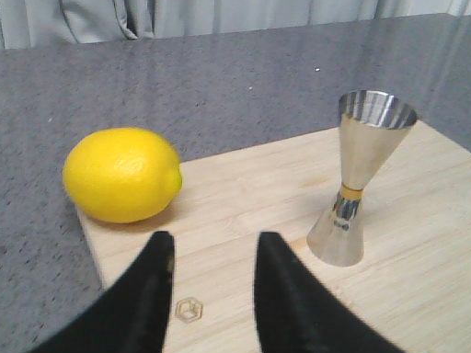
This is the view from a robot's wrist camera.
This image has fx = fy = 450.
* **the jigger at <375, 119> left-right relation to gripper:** right
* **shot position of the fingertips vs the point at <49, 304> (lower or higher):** higher
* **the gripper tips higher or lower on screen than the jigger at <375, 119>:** lower
